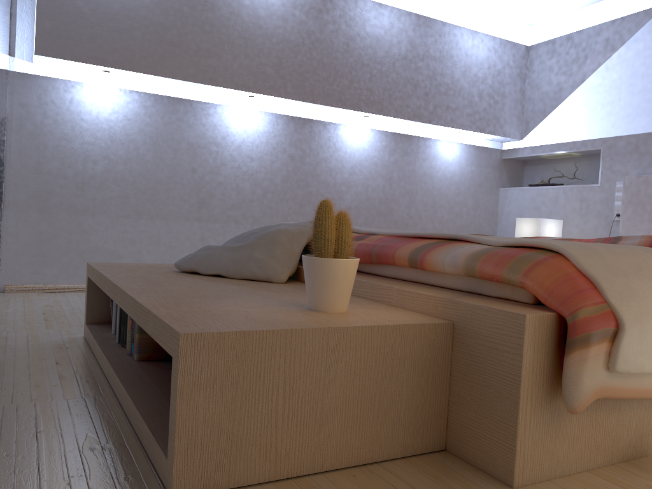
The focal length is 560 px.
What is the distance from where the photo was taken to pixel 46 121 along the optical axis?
3.42 meters

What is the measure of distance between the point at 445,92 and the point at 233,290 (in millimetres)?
3461

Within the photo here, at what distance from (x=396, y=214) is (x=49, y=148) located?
103 inches

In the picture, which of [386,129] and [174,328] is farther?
[386,129]

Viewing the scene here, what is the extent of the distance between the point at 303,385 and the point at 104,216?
286 centimetres

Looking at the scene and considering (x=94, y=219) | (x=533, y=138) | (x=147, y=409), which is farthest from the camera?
(x=533, y=138)

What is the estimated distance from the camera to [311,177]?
430cm

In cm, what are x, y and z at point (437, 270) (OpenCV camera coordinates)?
(30, 7, 152)

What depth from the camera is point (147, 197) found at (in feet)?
12.2

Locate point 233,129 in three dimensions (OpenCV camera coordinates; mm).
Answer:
(-649, -811, 3984)

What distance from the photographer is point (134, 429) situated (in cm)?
134

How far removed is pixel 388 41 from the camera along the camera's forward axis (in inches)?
169

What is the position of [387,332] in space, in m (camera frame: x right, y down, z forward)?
(0.13, 0.19, 1.23)

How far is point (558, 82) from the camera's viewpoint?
4.73m

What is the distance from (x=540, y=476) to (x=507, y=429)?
13cm

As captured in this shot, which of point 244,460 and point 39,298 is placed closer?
point 244,460

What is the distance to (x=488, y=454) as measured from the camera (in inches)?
47.8

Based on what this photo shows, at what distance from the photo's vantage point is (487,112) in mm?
4826

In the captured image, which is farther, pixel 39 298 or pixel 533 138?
pixel 533 138

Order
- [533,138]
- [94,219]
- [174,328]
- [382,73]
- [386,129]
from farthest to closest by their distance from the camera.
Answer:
[533,138] → [386,129] → [382,73] → [94,219] → [174,328]

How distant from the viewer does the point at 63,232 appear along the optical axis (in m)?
3.50

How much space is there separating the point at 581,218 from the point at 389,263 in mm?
3338

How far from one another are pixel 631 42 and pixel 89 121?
152 inches
